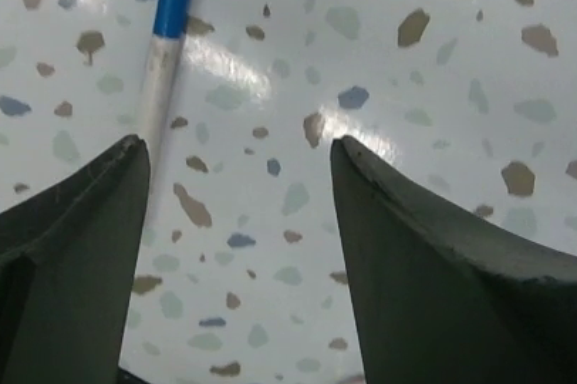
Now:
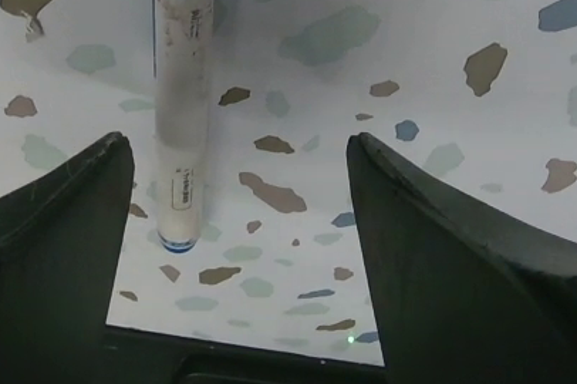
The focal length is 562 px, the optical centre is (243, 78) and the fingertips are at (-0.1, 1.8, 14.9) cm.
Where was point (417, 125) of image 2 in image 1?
[279, 164]
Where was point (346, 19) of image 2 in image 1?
[242, 84]
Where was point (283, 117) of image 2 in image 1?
[204, 143]
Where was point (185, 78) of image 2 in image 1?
[154, 92]
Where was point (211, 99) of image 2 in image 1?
[166, 123]
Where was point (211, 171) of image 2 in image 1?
[157, 179]
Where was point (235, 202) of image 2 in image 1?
[167, 210]
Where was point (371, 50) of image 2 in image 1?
[254, 104]
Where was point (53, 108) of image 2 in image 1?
[81, 114]
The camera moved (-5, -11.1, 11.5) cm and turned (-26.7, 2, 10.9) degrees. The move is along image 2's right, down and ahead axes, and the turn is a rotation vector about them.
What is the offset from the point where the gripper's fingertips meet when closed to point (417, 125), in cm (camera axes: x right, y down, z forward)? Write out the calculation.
In image 1: (279, 164)
Lens distortion: small
Corrected for the turn = (279, 164) rotated by (26.7, -2, -10.9) degrees = (250, -110)
Shift in y = -110 - 125 = -235 px
Pixels from centre = -110 - 78 = -188 px
Depth = (focal length * move down - pixels from centre * move ahead) / shift = (562 * (-11.1) - (-188) * 11.5) / (-235) = (-6238.2 - (-2162)) / (-235) = -4076.2 / (-235) = 17.3 cm
Right of the camera = (x - centre x) * depth / focal length = (417 - 243) * 17.3 / 562 = 5.4 cm
Down from the camera = (y - centre y) * depth / focal length = (125 - 78) * 17.3 / 562 = 1.4 cm
From the fingertips = (right, down, depth) - fingertips = (5.4, 1.4, 17.3) - (-0.1, 1.8, 14.9) = (5.5, -0.4, 2.4) cm
Would closing now pinch that exact spot? no
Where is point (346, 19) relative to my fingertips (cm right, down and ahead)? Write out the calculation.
In image 1: (242, 84)
Lens distortion: small
Corrected for the turn = (242, 84) rotated by (26.7, -2, -10.9) degrees = (195, -193)
Shift in y = -193 - 19 = -212 px
Pixels from centre = -193 - 78 = -271 px
Depth = (focal length * move down - pixels from centre * move ahead) / shift = (562 * (-11.1) - (-271) * 11.5) / (-212) = (-6238.2 - (-3116.5)) / (-212) = -3121.7 / (-212) = 14.7 cm
Right of the camera = (x - centre x) * depth / focal length = (346 - 243) * 14.7 / 562 = 2.7 cm
Down from the camera = (y - centre y) * depth / focal length = (19 - 78) * 14.7 / 562 = -1.5 cm
From the fingertips = (right, down, depth) - fingertips = (2.7, -1.5, 14.7) - (-0.1, 1.8, 14.9) = (2.8, -3.3, -0.2) cm
Would closing now pinch that exact spot? no
